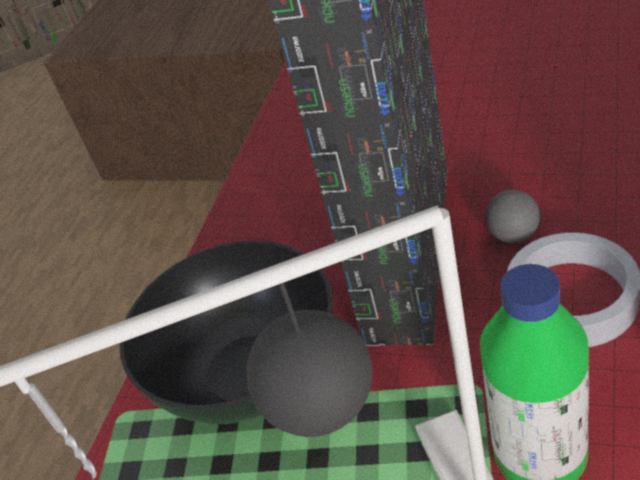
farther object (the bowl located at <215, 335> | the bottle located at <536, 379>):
The bowl.
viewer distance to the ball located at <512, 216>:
652 millimetres.
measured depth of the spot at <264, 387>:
354 millimetres.
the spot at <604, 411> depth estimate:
551 millimetres.
